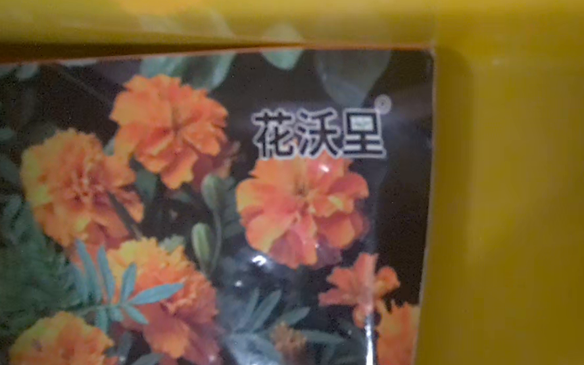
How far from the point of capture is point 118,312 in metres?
0.13

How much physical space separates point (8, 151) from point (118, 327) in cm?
4.9

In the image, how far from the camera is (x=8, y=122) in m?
0.12

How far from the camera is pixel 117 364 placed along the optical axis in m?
0.13

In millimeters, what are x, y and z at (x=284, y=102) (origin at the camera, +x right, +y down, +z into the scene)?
(-1, -17, 103)

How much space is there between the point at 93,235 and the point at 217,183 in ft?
0.12

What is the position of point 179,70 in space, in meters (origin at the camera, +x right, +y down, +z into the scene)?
(-0.024, -0.023, 0.108)

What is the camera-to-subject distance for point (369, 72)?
0.10m

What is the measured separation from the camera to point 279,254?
4.29 inches

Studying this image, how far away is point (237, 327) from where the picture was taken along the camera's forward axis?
0.12 metres

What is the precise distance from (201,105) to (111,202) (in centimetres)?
3.3

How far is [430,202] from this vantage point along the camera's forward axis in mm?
103

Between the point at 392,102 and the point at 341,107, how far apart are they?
0.01 metres

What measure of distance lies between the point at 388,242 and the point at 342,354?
0.03 metres

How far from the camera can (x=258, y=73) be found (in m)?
0.10

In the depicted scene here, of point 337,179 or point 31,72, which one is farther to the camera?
point 31,72

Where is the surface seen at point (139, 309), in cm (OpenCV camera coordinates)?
(-3.8, 3.1, 12.3)

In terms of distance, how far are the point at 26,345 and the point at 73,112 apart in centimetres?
6.4

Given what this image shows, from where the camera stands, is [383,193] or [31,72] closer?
[383,193]

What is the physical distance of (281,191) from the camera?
10.6 cm
